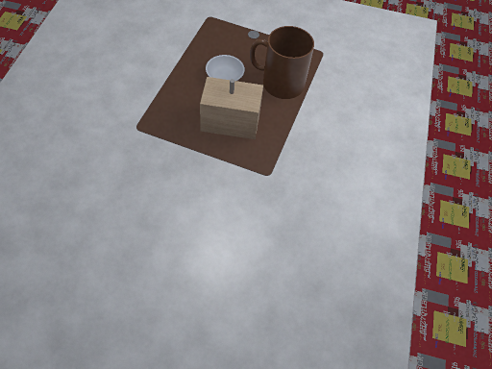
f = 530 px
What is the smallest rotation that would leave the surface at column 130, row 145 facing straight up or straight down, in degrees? About 0°
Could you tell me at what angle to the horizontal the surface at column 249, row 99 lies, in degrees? About 0°
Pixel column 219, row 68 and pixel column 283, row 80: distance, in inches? About 6.0 in
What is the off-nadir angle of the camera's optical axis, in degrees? About 33°
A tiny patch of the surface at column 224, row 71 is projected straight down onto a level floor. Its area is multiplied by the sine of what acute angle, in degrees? About 88°
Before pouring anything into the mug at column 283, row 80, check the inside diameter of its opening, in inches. About 3.2 in
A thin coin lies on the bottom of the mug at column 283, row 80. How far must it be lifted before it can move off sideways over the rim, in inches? About 4.3 in
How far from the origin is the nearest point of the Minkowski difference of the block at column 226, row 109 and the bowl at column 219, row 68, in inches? About 1.7 in
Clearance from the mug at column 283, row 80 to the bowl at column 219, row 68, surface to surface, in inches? About 0.7 in
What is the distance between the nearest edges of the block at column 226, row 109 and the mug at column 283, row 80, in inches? About 2.0 in
